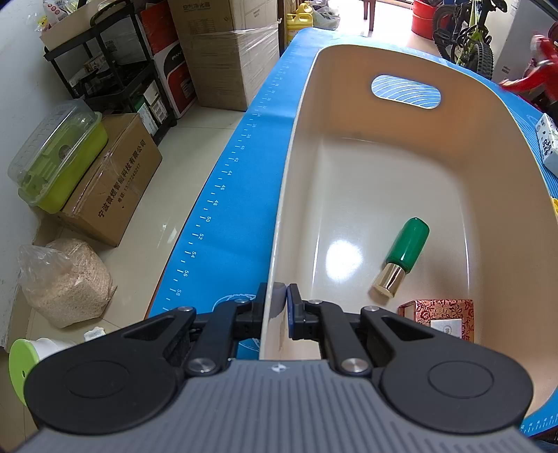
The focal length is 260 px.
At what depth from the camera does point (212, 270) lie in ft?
0.746

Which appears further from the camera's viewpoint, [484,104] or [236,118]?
[236,118]

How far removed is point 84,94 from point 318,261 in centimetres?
97.7

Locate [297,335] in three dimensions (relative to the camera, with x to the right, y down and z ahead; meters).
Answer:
(0.007, 0.042, 0.095)

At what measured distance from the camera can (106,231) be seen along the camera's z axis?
0.667 meters

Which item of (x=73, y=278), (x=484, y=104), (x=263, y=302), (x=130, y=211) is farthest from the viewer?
(x=130, y=211)

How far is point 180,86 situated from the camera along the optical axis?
35.00 inches

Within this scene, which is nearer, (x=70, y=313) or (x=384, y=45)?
(x=384, y=45)

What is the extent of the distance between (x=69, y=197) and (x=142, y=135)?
1.048 feet

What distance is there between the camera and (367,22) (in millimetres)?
1432

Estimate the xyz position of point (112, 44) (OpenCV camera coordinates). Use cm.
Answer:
(-61.9, -67.7, 62.8)

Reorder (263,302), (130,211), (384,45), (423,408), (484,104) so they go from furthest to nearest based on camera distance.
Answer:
(130,211)
(384,45)
(484,104)
(263,302)
(423,408)

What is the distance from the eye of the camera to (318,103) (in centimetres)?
22.2

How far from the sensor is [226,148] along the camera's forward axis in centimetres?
29.1

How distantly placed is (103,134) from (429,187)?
809 mm

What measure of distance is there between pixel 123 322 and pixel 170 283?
58.1 cm

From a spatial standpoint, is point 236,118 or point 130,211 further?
point 236,118

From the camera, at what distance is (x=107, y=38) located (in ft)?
1.977

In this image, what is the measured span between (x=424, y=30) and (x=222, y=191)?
2160 millimetres

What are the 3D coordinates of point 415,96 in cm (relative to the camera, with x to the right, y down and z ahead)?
(21.5, -20.8, 33.5)

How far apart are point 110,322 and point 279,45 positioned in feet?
4.372

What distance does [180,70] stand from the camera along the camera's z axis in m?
0.838

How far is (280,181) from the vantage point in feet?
0.867
